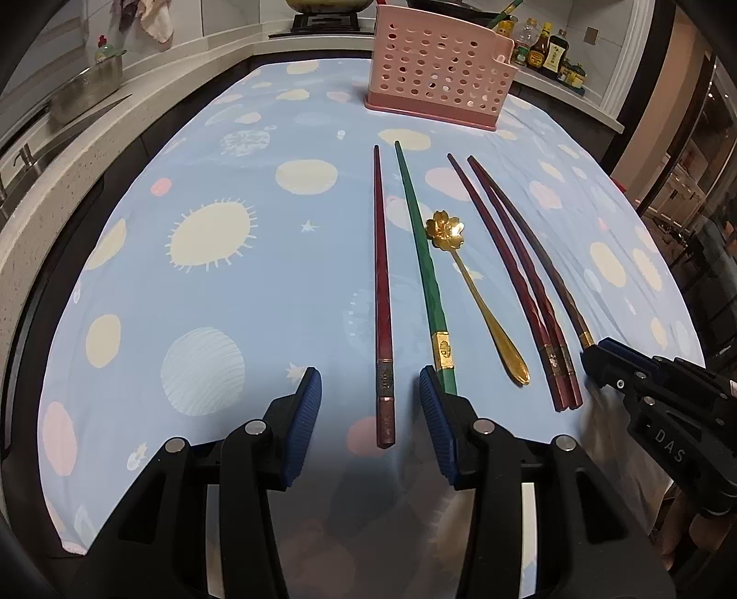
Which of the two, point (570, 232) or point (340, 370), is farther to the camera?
point (570, 232)

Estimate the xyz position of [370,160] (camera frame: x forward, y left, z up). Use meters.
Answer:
(0.224, -0.001, 0.119)

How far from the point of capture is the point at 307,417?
0.098m

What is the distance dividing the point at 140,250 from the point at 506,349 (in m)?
0.247

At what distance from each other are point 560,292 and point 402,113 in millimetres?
279

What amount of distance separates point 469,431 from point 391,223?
142 millimetres

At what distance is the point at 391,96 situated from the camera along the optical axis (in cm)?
28.5

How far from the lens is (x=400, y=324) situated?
144 mm

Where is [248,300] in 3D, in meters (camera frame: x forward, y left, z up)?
(0.143, 0.065, -0.001)

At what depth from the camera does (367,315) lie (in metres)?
0.146

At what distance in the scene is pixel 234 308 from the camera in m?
0.139

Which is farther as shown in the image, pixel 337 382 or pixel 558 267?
pixel 558 267

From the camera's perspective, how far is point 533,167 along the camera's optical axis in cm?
27.0

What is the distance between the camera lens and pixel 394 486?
0.333 ft

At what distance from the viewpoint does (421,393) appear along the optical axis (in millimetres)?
121

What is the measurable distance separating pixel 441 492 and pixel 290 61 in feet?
2.913

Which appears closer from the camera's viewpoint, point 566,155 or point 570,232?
point 570,232
